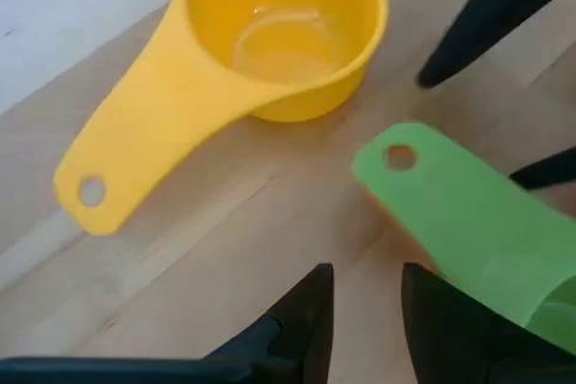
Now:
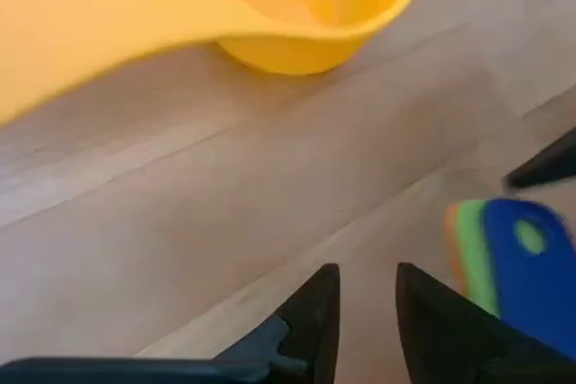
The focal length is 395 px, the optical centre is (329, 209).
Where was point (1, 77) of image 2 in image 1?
[122, 184]
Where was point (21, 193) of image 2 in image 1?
[149, 262]
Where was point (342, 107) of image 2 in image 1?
[363, 129]
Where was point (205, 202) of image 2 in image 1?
[275, 235]
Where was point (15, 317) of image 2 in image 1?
[165, 351]
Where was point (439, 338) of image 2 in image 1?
on the gripper
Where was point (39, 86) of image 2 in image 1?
[144, 183]
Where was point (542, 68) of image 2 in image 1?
[541, 33]
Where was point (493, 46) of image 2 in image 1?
hidden
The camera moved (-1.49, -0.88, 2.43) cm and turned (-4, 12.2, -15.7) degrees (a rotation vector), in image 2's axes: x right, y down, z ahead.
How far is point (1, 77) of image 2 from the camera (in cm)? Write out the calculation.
In image 1: (122, 184)
Lens distortion: small
With the camera's turn undone = (122, 184) rotated by (4, -12.2, 15.7) degrees = (19, 73)
Disparity in x = 19 - 1 = 18 px
Pixels from centre = 19 - 329 = -310 px
Depth = (focal length * move right - pixels from centre * move ahead) / disparity = (395 * (-1.49) - (-310) * 2.43) / 18 = (-588.55 - (-753.3)) / 18 = 164.75 / 18 = 9.2 cm
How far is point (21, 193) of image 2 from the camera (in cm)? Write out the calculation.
In image 1: (149, 262)
Lens distortion: small
With the camera's turn undone = (149, 262) rotated by (4, -12.2, 15.7) degrees = (31, 170)
Disparity in y = 170 - 193 = -23 px
Pixels from centre = 170 - 209 = -39 px
Depth = (focal length * move down - pixels from centre * move ahead) / disparity = (395 * (-0.88) - (-39) * 2.43) / (-23) = (-347.6 - (-94.77)) / (-23) = -252.83 / (-23) = 11.0 cm
